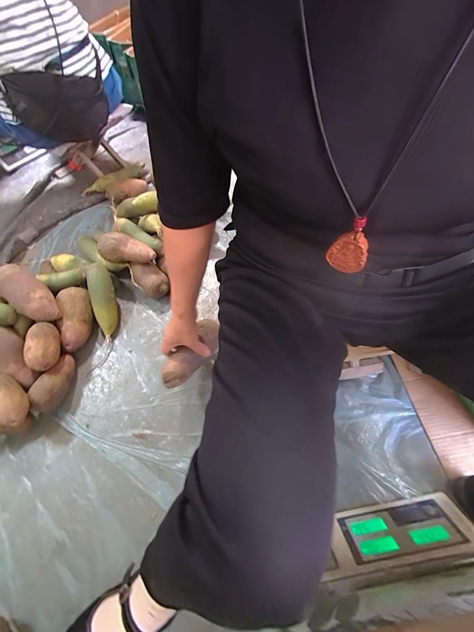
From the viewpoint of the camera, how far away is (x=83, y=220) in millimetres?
985

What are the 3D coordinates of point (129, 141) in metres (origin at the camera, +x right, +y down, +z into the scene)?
(-0.479, -0.779, 1.232)

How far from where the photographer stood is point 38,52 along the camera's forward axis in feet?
2.33

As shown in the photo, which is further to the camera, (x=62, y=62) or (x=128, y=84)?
(x=128, y=84)

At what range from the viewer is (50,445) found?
2.010 feet

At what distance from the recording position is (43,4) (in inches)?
26.14

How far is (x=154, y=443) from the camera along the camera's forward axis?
0.60 meters

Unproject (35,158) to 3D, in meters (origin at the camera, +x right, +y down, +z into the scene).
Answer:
(-0.881, -0.688, 1.209)

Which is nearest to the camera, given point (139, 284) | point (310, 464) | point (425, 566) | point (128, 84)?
point (310, 464)

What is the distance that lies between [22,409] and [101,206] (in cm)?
75.3

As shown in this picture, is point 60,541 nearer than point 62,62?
Yes

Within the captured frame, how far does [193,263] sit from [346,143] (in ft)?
1.02

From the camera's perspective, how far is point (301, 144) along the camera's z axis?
0.19 metres

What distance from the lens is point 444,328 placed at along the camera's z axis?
330 mm

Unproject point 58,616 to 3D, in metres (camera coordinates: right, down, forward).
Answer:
(-0.301, 0.508, 0.466)

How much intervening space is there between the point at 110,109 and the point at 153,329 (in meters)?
0.76

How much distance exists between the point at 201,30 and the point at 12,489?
2.606 ft

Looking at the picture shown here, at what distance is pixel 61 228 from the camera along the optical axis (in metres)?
0.96

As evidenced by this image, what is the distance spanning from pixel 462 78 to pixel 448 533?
1.959 feet

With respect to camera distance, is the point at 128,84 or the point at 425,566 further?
the point at 128,84

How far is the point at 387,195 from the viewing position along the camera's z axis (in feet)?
0.66

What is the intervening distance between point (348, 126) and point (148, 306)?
0.69 metres

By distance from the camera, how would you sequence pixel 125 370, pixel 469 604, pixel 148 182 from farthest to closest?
pixel 148 182, pixel 125 370, pixel 469 604
